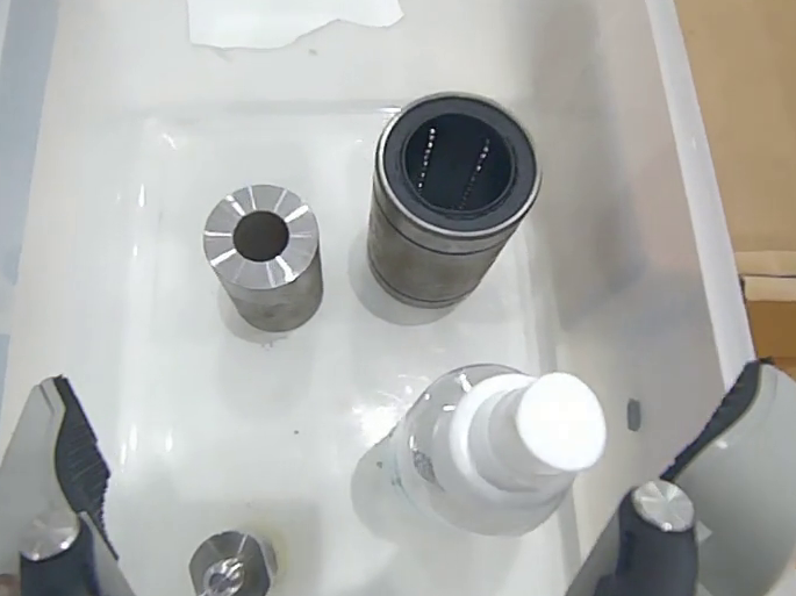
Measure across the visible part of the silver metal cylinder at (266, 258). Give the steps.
True span ≈ 3.6 cm
Endpoints: (222, 285), (318, 228)
Span in pixels = √((318 − 222)² + (285 − 228)²) = 112 px
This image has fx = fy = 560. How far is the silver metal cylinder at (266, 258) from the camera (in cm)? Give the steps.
Distance = focal length × true span / span in pixels = 560 × 3.6 / 112 = 18.0 cm
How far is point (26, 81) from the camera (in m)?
0.159
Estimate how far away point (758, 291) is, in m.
0.166
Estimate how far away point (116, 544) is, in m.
0.203
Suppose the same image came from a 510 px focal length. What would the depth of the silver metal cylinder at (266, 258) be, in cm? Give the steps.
Distance = focal length × true span / span in pixels = 510 × 3.6 / 112 = 16.4 cm
